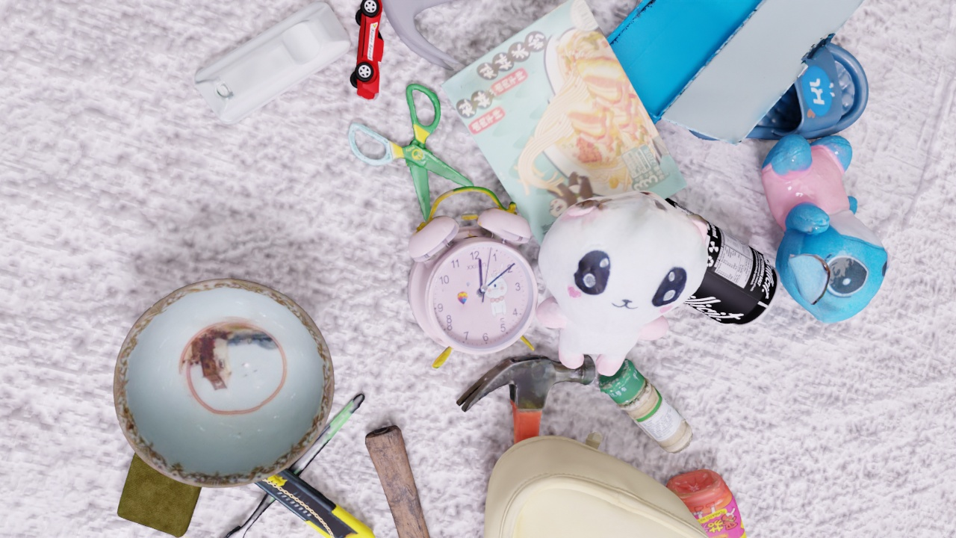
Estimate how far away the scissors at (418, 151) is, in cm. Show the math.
Edges: (407, 86), (473, 184)
Physical size across the line of sight ~ 10.7 cm
Size in the image = sqrt((473 - 407)**2 + (184 - 86)**2) = 118 px
Focal length ~ 690 px
Distance from the camera = focal length * physical size / size in the image = 690 * 10.7 / 118 = 62.6 cm
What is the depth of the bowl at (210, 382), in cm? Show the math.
Edges: (113, 382), (334, 382)
Physical size across the line of sight ~ 17.9 cm
Size in the image = 334 - 113 = 221 px
Distance from the camera = focal length * physical size / size in the image = 690 * 17.9 / 221 = 55.9 cm
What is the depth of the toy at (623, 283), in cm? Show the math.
Edges: (614, 195), (614, 374)
Physical size across the line of sight ~ 15.4 cm
Size in the image = 374 - 195 = 179 px
Distance from the camera = focal length * physical size / size in the image = 690 * 15.4 / 179 = 59.4 cm
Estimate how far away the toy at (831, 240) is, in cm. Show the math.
Edges: (788, 134), (850, 316)
Physical size across the line of sight ~ 19.0 cm
Size in the image = sqrt((850 - 788)**2 + (316 - 134)**2) = 192 px
Distance from the camera = focal length * physical size / size in the image = 690 * 19.0 / 192 = 68.3 cm
